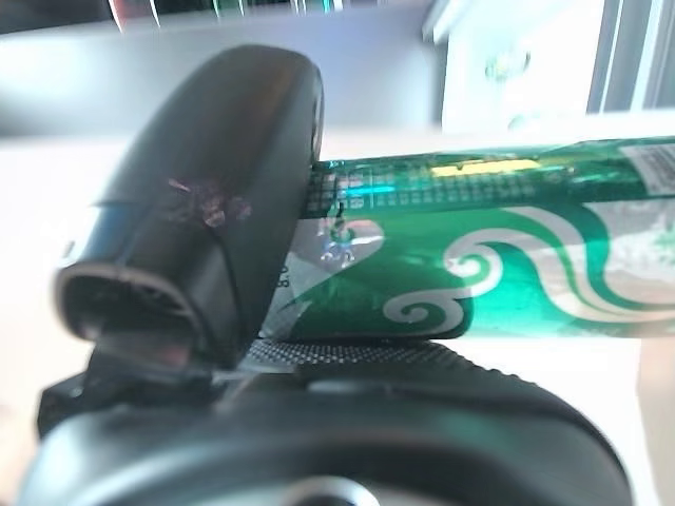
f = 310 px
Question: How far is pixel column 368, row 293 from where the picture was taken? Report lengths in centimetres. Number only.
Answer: 7.6

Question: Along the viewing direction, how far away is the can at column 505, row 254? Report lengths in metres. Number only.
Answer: 0.076

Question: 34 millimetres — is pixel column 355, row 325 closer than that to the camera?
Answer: No

